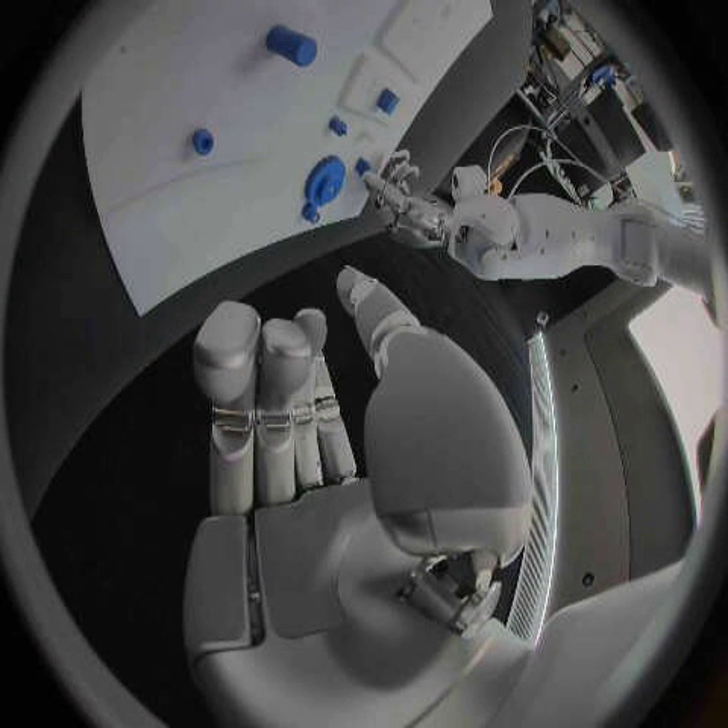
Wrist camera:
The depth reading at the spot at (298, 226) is 26.5 cm.
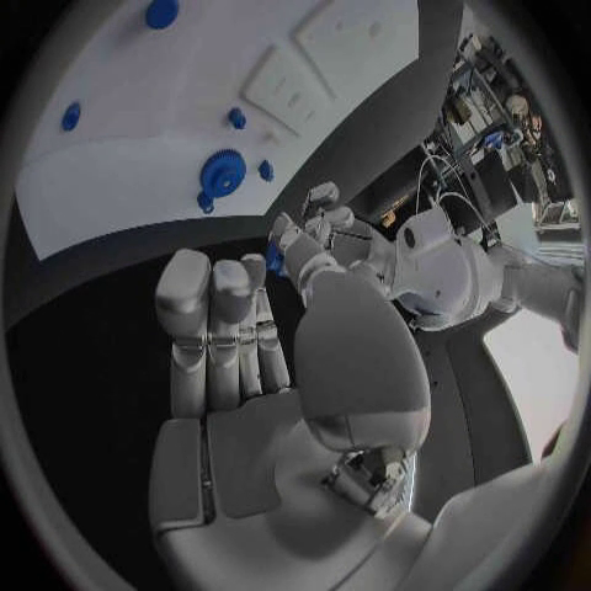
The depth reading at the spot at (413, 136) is 32.7 cm.
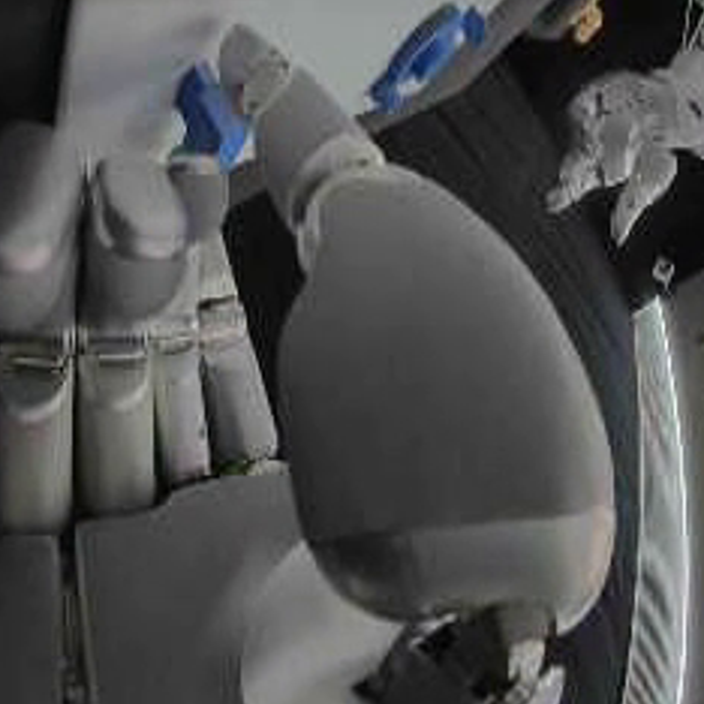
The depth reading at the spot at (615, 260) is 245.6 cm.
